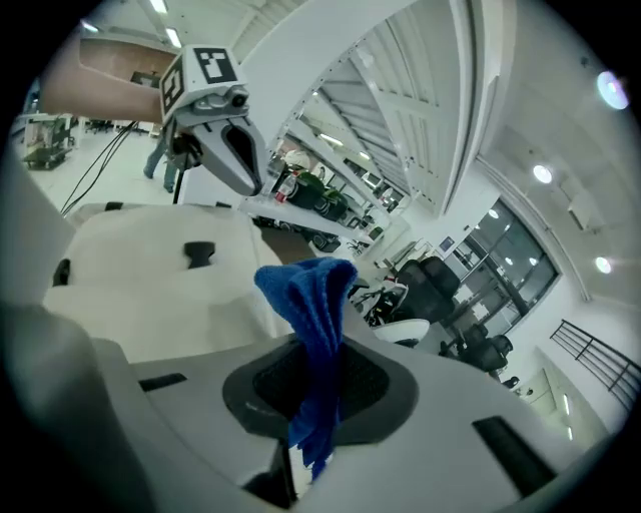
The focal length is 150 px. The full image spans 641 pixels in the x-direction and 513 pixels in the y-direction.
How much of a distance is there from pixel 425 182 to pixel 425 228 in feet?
5.324

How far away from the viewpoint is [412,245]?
4.520 metres

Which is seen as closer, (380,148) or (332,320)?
(332,320)

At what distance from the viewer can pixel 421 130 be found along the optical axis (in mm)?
1720

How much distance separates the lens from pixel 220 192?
1.514ft

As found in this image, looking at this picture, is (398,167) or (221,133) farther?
(398,167)

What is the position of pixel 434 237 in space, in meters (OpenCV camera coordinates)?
(3.490, -0.634, 4.193)

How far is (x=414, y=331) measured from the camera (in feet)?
2.172

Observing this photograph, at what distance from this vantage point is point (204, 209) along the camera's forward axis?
0.563ft

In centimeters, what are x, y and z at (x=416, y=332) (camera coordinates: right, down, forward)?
(47.0, 38.4, 66.3)

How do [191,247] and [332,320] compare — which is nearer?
[332,320]

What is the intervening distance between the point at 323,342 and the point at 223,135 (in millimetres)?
225

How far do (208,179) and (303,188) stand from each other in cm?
69.4

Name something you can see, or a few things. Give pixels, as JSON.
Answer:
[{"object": "backpack", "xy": [150, 261]}, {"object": "cloth", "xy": [312, 300]}]

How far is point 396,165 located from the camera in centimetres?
129.4

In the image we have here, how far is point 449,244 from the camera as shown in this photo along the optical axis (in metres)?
3.896

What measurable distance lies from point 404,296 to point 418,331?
327mm

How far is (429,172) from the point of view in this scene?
2718 millimetres
